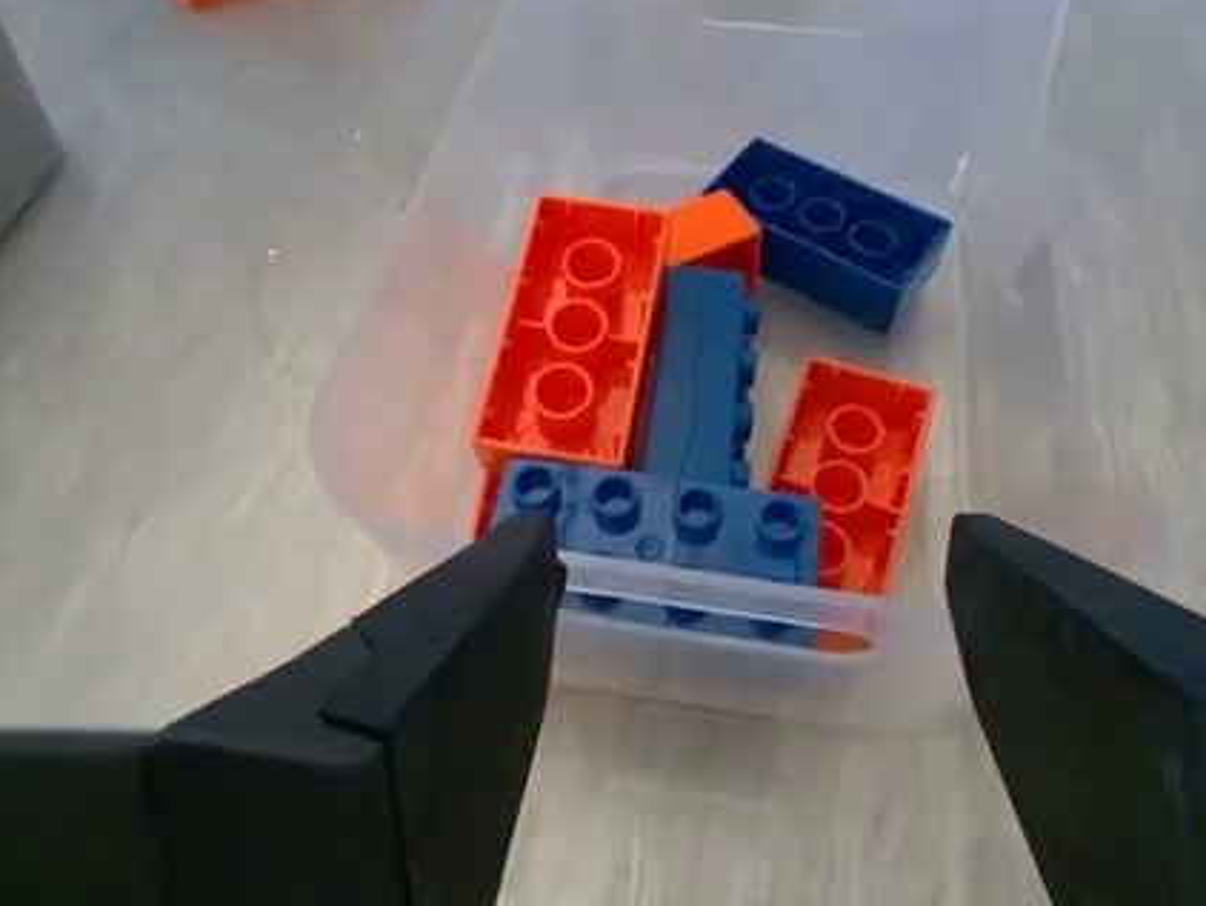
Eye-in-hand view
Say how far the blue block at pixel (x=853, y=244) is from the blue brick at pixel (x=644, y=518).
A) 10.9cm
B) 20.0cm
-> A
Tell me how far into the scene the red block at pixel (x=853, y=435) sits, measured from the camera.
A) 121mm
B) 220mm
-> B
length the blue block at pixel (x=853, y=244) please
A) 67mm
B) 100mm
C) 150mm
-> A
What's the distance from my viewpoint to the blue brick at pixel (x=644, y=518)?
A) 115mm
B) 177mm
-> B
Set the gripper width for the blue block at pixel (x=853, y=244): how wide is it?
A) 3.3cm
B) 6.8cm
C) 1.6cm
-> A
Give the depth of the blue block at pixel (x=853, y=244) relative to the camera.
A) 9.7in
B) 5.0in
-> A
